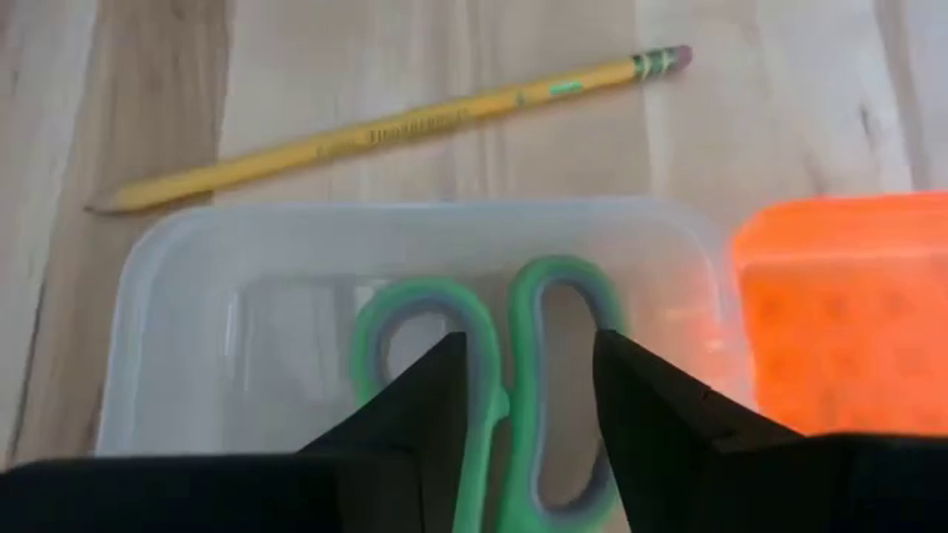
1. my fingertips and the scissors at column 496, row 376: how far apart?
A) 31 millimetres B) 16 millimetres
B
